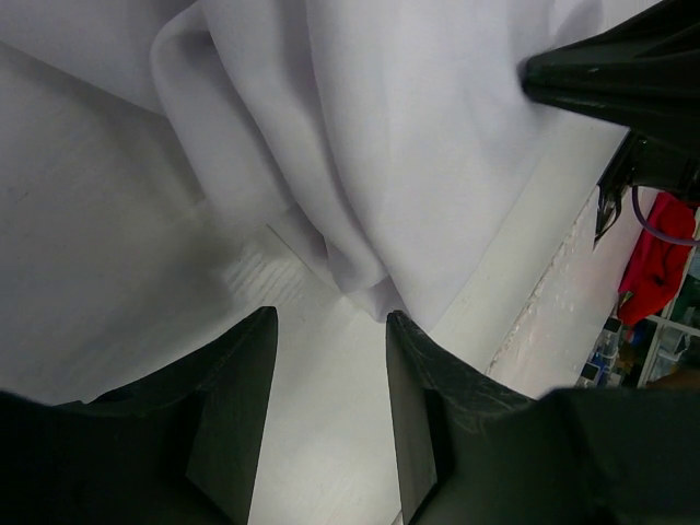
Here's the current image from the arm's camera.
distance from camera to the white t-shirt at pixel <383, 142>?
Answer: roughly 115 mm
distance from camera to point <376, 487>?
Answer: roughly 292 mm
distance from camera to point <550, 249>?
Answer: roughly 414 mm
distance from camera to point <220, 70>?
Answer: roughly 107 mm
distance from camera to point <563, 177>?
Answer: roughly 371 mm
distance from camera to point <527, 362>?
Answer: roughly 487 mm
